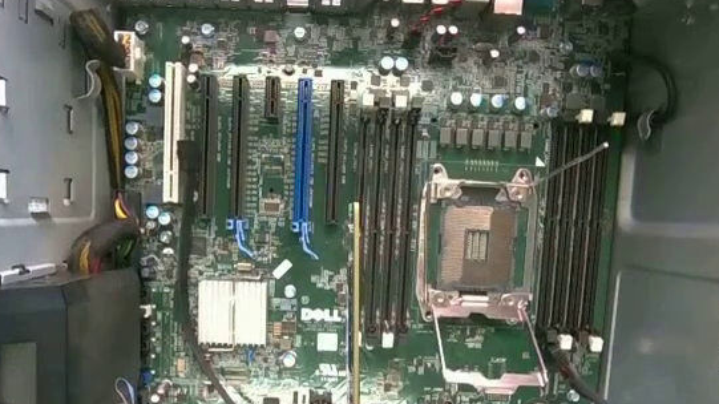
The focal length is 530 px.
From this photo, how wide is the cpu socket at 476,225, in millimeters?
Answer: 76
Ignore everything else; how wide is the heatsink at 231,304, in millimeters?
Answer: 44
